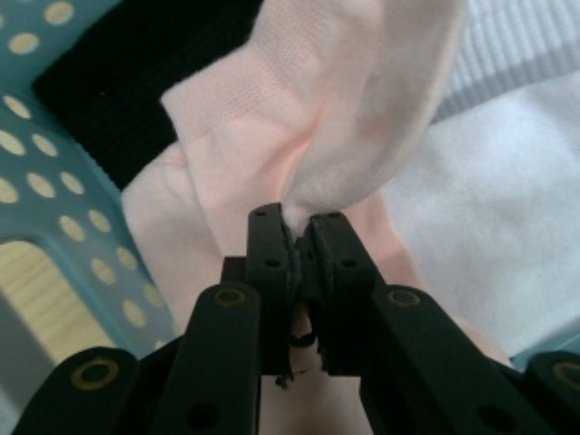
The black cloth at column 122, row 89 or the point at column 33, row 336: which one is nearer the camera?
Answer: the point at column 33, row 336
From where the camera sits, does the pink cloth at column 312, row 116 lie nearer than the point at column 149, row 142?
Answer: yes
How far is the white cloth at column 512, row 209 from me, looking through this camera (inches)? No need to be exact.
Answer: 5 in
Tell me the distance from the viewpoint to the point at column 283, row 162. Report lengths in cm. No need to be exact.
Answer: 11 cm
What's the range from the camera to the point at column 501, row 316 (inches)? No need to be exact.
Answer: 5 in
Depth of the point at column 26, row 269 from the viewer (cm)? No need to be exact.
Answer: 15 cm
